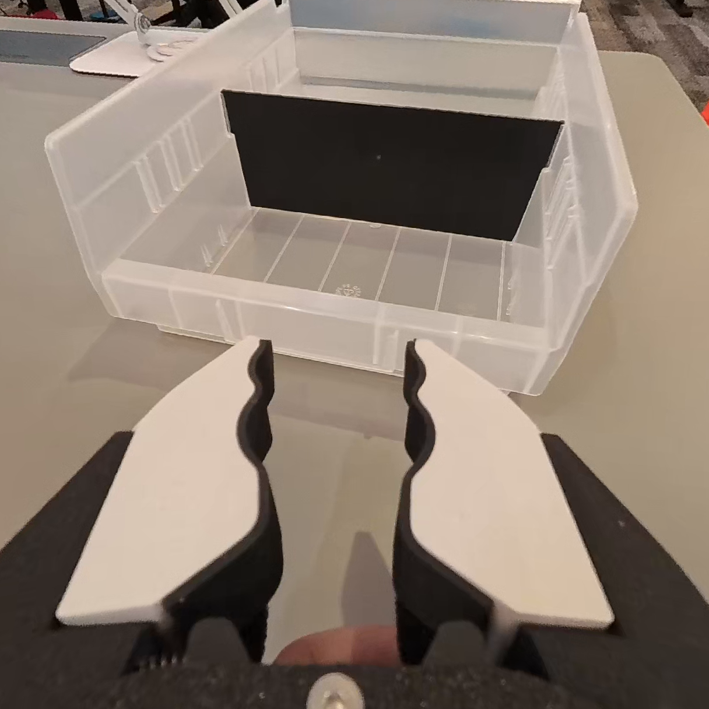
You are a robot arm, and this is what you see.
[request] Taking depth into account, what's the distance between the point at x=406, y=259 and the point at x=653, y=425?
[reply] 163 millimetres.
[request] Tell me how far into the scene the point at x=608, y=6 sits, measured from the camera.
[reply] 3548 millimetres.
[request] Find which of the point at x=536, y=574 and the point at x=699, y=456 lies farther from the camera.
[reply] The point at x=699, y=456.
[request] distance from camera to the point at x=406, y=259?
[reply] 303 millimetres.
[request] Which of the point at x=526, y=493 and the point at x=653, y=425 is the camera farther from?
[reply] The point at x=653, y=425.
